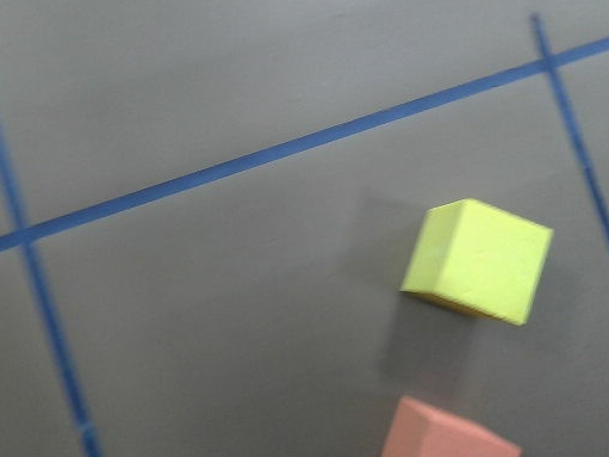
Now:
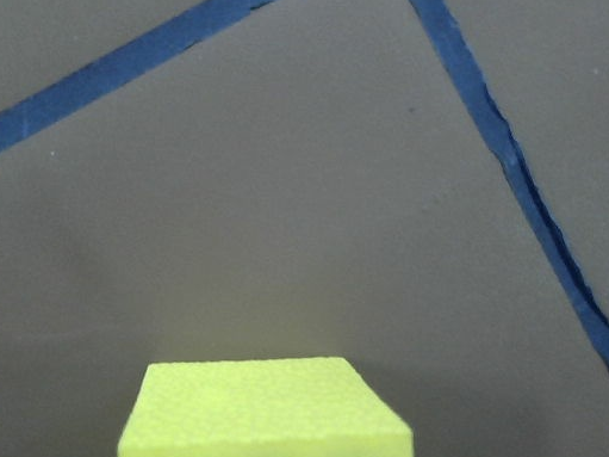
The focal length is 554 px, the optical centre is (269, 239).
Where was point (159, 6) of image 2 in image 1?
[453, 80]
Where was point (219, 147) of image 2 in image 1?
[467, 138]
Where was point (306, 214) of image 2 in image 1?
[498, 172]
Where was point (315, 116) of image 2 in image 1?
[506, 134]
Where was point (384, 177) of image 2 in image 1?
[531, 163]
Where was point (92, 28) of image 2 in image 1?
[427, 84]
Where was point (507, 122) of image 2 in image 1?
[583, 151]
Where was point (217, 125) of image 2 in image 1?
[468, 130]
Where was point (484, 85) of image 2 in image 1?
[575, 134]
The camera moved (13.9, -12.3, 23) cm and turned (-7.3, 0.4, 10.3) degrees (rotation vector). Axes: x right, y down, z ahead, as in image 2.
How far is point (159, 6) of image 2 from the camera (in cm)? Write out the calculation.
In image 1: (453, 80)
Lens distortion: small
With the camera's turn undone = (453, 80) rotated by (7.3, -0.4, -10.3) degrees = (418, -31)
Parallax in x = 418 - 159 = 259 px
Pixels from centre = 418 - 269 = 149 px
Depth = (focal length * move right - pixels from centre * move ahead) / parallax = (554 * 13.9 - 149 * 23) / 259 = (7700.6 - 3427) / 259 = 4273.6 / 259 = 16.5 cm
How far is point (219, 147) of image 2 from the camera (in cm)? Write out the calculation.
In image 1: (467, 138)
Lens distortion: small
With the camera's turn undone = (467, 138) rotated by (7.3, -0.4, -10.3) degrees = (441, 28)
Parallax in x = 441 - 219 = 222 px
Pixels from centre = 441 - 269 = 172 px
Depth = (focal length * move right - pixels from centre * move ahead) / parallax = (554 * 13.9 - 172 * 23) / 222 = (7700.6 - 3956) / 222 = 3744.6 / 222 = 16.9 cm
